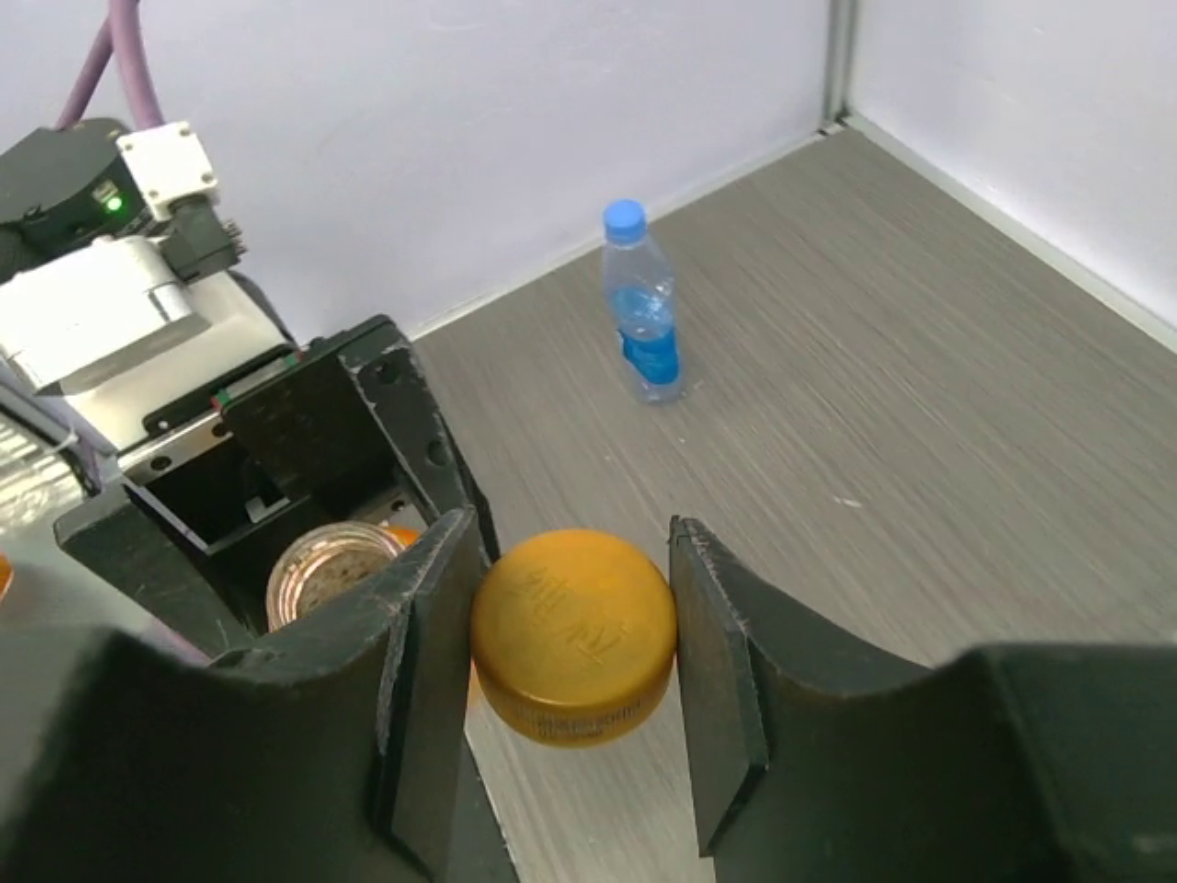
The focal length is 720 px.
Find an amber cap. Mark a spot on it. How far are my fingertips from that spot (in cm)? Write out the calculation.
Where the fingertips would meet: pixel (577, 527), depth ≈ 14.9 cm
Amber cap: pixel (574, 630), depth ≈ 12.5 cm
Forward = object depth − fingertip depth = 12.5 − 14.9 = -2.4 cm
Right of the fingertips ≈ 0.0 cm
Down from the fingertips ≈ 1.5 cm
Distance = √(forward² + right² + down²) = √((-2.4)² + 0.0² + 1.5²) = 2.8 cm
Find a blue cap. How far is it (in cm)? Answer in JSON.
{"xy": [622, 216], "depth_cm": 55.2}
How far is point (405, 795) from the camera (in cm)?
7.5
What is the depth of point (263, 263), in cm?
76.6
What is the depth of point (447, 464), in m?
0.246
